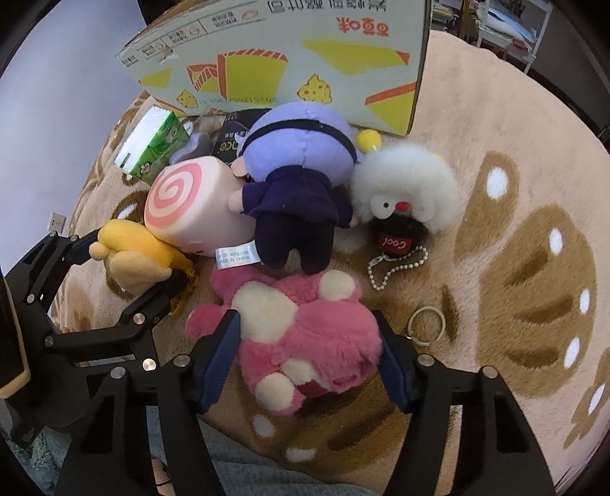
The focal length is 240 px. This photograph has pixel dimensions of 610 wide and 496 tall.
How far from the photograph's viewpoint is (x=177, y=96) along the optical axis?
162 millimetres

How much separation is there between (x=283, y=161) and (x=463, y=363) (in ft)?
0.53

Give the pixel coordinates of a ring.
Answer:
[427, 324]

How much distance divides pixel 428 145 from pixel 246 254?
0.473ft

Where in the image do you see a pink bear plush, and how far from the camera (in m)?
(301, 336), 0.097 m

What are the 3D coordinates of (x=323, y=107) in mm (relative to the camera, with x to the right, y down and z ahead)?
(11, -83, 114)

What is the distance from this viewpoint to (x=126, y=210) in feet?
0.67

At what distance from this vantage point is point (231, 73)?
124 mm

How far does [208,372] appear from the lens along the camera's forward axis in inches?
2.77

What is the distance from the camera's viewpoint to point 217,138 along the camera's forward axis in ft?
0.53

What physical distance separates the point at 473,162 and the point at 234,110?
19.7cm

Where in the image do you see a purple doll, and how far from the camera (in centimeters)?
[297,183], 10.6 centimeters

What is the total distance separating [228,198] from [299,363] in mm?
89

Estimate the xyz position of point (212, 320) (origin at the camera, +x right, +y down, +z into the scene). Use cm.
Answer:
(-5.1, 3.8, 12.2)

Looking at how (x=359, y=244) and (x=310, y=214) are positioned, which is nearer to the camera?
(x=310, y=214)

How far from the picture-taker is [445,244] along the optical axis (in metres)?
0.13

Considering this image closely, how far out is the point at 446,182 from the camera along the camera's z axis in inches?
3.95

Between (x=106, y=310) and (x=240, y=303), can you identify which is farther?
(x=106, y=310)

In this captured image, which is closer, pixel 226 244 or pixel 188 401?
pixel 188 401

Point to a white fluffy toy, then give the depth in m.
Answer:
[408, 191], 0.106 m

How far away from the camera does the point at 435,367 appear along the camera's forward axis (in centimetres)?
6.8

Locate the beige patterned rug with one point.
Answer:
[515,229]
